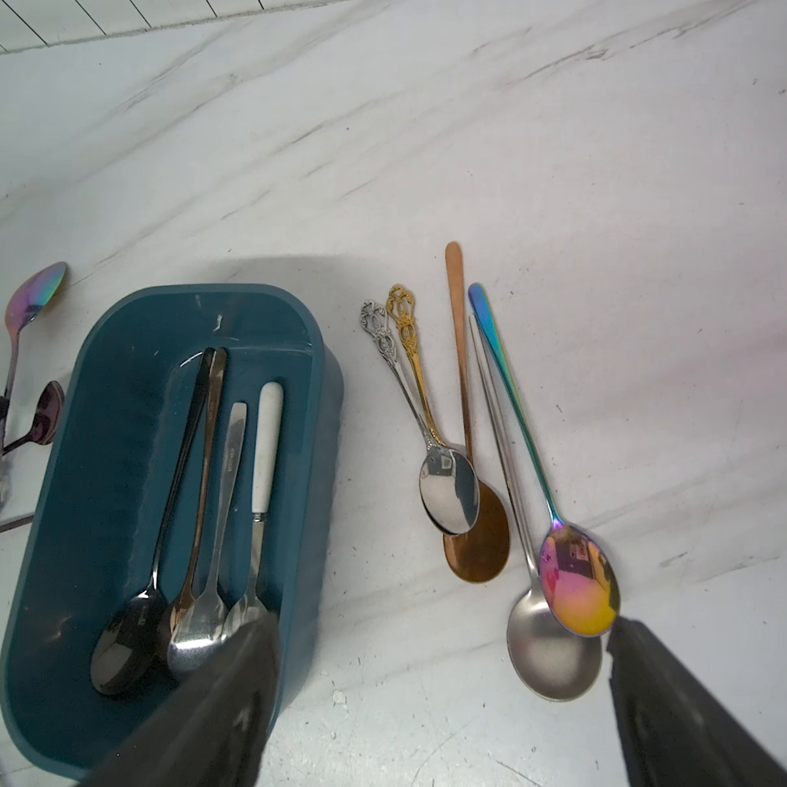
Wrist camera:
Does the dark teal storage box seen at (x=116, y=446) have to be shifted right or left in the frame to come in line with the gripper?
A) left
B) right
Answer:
B)
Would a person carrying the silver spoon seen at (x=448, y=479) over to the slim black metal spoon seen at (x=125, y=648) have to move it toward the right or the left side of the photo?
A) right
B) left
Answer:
B)
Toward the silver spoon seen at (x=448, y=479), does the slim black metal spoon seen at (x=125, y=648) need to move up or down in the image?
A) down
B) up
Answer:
B)
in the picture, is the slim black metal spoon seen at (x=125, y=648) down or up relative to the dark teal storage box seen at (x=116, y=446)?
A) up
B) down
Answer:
B)
